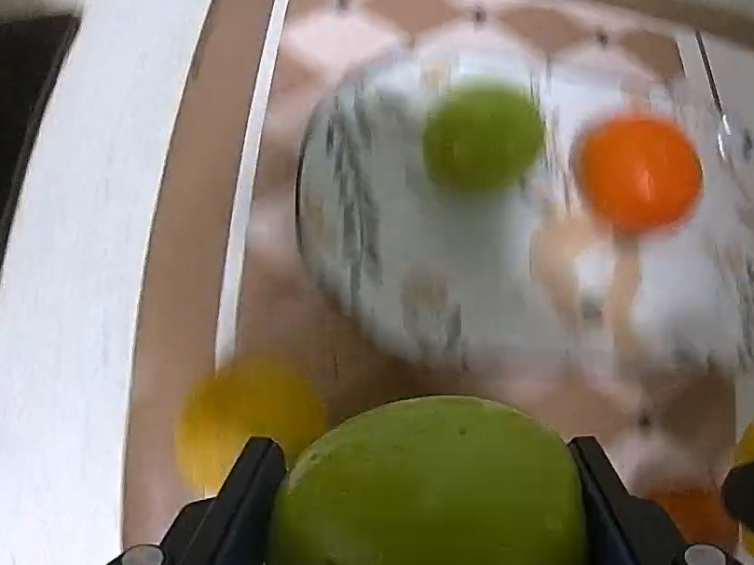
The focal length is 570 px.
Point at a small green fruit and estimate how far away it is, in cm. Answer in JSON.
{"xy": [481, 137], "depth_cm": 23.8}
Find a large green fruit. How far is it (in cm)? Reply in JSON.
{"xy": [430, 533], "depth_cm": 8.1}
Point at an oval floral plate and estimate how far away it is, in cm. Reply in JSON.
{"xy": [378, 260], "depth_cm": 26.2}
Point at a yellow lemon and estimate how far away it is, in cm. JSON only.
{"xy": [247, 419], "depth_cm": 19.1}
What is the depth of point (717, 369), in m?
0.280
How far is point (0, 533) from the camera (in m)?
0.212
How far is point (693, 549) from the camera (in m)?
0.072
